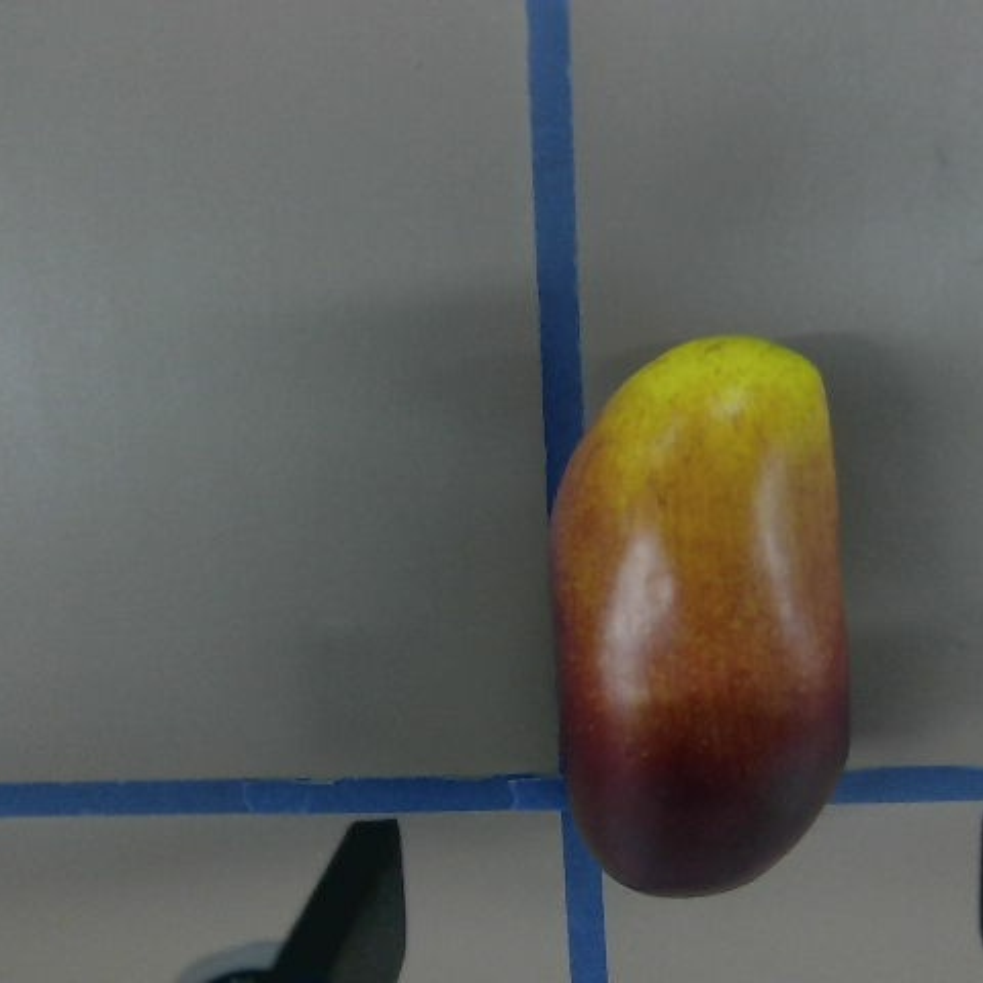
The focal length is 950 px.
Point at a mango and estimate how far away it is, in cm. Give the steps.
Position in the image: (695, 513)
Edge pixels: (684, 345), (714, 891)
Size in pixels = √((714 − 684)² + (891 − 345)²) = 547 px
True size ≈ 11.2 cm
Distance from the camera = focal length × true size ÷ size in pixels = 950 × 11.2 ÷ 547 = 19.5 cm
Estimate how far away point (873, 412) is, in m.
0.227
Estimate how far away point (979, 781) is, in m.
0.241
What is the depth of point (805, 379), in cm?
19.0
